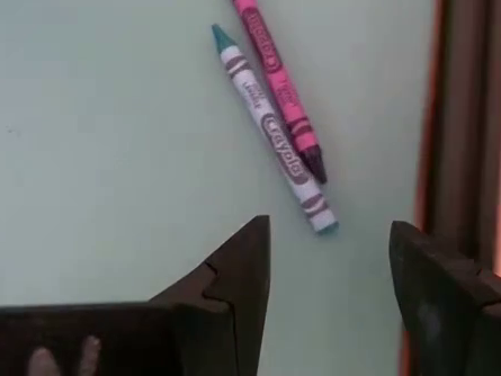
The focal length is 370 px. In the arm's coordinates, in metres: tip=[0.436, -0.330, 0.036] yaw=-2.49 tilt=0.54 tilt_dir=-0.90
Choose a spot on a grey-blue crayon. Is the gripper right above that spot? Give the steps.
Grey-blue crayon: at (274, 131)
Spot straight below the gripper: (327, 238)
Error right in the image ≈ -0.019 m
Error up in the image ≈ 0.039 m
Image right, in the arm's axes = (cos(yaw), sin(yaw)) = (cos(-2.49), sin(-2.49)) = (-0.795, -0.606)
Image up, in the arm's axes = (-sin(yaw), cos(yaw)) = (0.606, -0.795)
Move = error right * image right + error up * image up = -0.019 * (-0.795, -0.606) + 0.039 * (0.606, -0.795) = (0.039, -0.019) m
New position = tip + move = (0.436, -0.330) + (0.039, -0.019) = (0.475, -0.349) m
Distance to move = sqrt(0.039^2 + (-0.019)^2) = 0.043 m
Lined up (within 0.02 m)? 0.043 >= 0.02, so no
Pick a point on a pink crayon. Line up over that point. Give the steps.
Pink crayon: at (274, 73)
Spot straight below the gripper: (327, 238)
Error right in the image ≈ -0.020 m
Error up in the image ≈ 0.062 m
Image right, in the arm's axes = (cos(yaw), sin(yaw)) = (cos(-2.49), sin(-2.49)) = (-0.795, -0.606)
Image up, in the arm's axes = (-sin(yaw), cos(yaw)) = (0.606, -0.795)
Move = error right * image right + error up * image up = -0.020 * (-0.795, -0.606) + 0.062 * (0.606, -0.795) = (0.053, -0.037) m
New position = tip + move = (0.436, -0.330) + (0.053, -0.037) = (0.489, -0.367) m
Distance to move = sqrt(0.053^2 + (-0.037)^2) = 0.065 m
Already lined up (within 0.02 m)? 0.065 >= 0.02, so no
